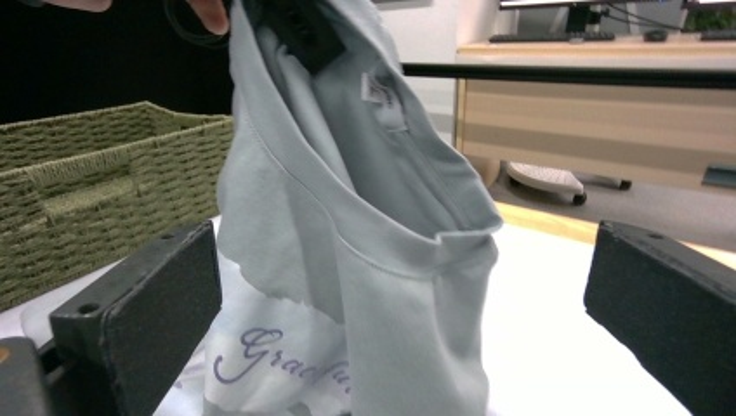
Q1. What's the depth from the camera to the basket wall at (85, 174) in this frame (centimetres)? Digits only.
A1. 35.8

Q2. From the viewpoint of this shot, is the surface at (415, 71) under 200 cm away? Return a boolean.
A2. true

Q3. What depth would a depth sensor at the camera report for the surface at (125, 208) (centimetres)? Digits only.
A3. 40.0

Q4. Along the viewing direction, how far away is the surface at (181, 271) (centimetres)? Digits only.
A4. 7.6

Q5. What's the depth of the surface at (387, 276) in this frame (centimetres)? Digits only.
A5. 16.6

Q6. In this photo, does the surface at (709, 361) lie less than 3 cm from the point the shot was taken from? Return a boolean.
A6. false

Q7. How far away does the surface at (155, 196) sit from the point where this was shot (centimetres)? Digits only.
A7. 42.0

